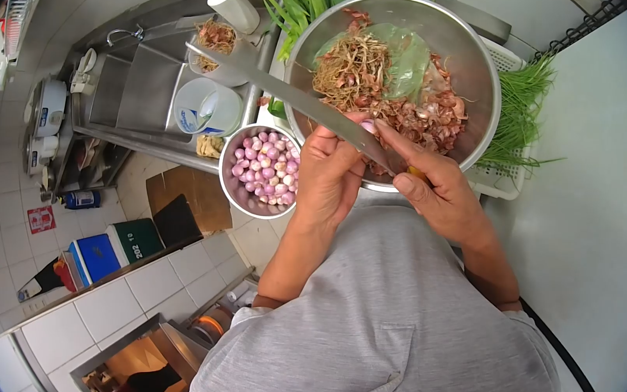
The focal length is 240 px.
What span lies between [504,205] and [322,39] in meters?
0.558

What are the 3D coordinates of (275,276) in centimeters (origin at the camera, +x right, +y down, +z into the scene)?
(-6.1, 12.8, 36.5)

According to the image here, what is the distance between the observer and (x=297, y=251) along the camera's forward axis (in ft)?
1.065

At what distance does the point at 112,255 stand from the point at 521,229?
85.34 inches

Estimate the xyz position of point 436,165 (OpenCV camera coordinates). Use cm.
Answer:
(11.8, -2.9, 20.8)

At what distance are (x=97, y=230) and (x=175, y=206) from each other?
73.9cm

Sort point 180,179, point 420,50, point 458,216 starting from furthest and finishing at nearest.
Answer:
1. point 180,179
2. point 420,50
3. point 458,216

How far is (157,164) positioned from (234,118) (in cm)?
157.8

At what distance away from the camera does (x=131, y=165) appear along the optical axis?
164.3cm

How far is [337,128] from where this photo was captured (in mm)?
176

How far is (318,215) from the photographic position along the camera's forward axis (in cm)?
27.4

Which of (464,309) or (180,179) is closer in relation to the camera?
(464,309)

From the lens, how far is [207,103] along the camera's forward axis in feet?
1.895

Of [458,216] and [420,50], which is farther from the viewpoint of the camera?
[420,50]

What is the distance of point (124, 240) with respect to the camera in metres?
1.402

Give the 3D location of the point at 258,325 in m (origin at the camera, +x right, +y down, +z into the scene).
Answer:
(-0.066, 0.155, 0.252)

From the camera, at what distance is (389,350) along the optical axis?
17.8cm

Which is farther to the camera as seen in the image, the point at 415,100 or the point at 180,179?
the point at 180,179

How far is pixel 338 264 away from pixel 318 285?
4.5 cm

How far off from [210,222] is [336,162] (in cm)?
163.4

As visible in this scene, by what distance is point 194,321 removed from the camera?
915mm

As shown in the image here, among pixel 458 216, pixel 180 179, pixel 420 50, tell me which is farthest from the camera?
pixel 180 179

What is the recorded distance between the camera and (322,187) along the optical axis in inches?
9.81
